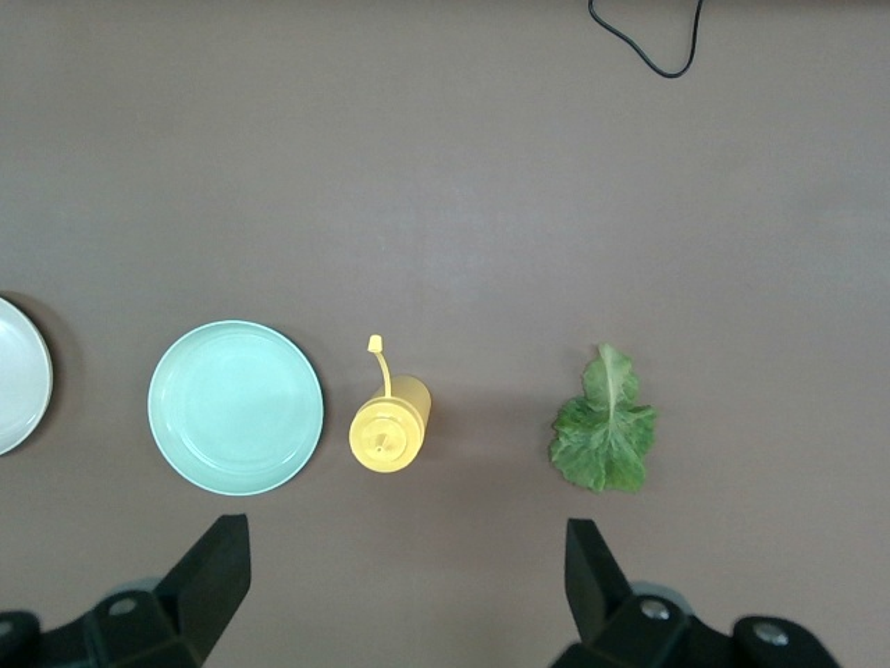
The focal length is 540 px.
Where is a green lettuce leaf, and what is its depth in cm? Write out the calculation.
Location: (604, 432)
Opposite edges: (589, 490), (621, 353)
Size in pixels = √((621 − 589)² + (490 − 353)²) = 141 px
Physical size ≈ 16.0 cm
Depth = focal length × physical size / size in pixels = 540 × 16.0 / 141 = 61.3 cm
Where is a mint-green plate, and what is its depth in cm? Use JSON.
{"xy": [234, 405], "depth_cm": 61.7}
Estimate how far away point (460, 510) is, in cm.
62.9
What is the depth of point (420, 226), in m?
0.61
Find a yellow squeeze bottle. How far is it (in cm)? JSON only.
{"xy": [390, 432], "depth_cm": 44.8}
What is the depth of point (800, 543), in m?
0.62
